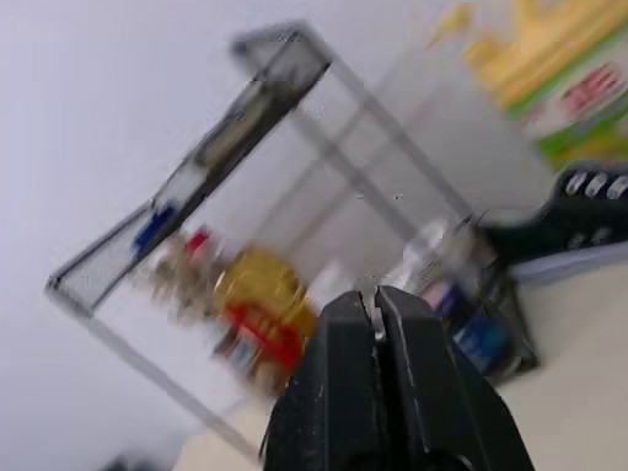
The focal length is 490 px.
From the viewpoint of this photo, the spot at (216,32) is 22.7 in away.
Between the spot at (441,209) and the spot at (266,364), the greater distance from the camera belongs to the spot at (441,209).
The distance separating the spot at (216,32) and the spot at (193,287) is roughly 11.8 in.
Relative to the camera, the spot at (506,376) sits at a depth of 16.5 in.
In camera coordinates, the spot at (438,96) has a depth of 21.3 in.
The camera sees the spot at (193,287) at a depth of 22.0 in.
